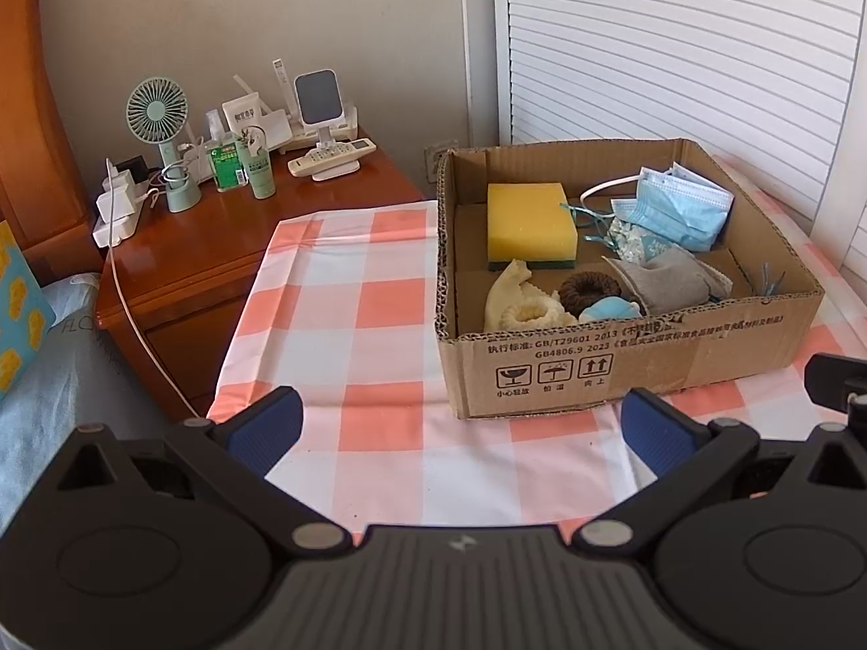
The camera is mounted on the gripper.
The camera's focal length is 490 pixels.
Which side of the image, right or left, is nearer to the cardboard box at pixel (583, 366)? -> right
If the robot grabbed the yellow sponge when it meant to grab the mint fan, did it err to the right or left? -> right
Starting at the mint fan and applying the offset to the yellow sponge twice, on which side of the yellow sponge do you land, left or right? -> right
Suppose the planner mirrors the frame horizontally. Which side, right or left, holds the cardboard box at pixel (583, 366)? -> left
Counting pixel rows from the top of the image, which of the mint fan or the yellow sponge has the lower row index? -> the mint fan
